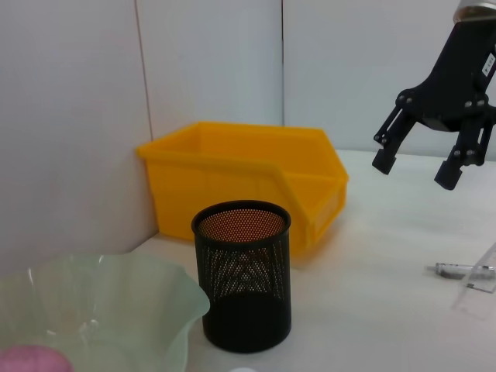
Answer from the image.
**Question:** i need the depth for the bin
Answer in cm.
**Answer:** 48.8cm

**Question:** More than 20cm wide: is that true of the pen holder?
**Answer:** No

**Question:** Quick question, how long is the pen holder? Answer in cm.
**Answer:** 13.0cm

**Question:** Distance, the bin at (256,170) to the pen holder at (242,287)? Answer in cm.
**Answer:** 15.0cm

